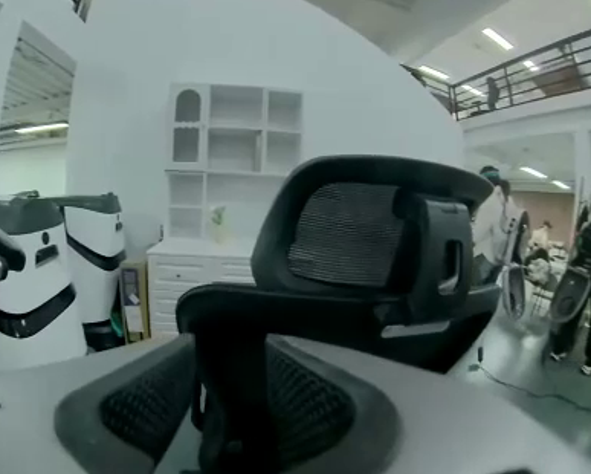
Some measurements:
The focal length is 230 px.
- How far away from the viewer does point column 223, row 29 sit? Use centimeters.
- About 143.8 centimeters
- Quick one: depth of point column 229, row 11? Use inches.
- About 56.0 inches
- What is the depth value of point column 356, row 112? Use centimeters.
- About 190.2 centimeters
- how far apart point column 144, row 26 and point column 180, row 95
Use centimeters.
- About 94.4 centimeters
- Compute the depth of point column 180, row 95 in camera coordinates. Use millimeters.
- About 1337 millimeters
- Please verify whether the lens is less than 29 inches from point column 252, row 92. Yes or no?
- No
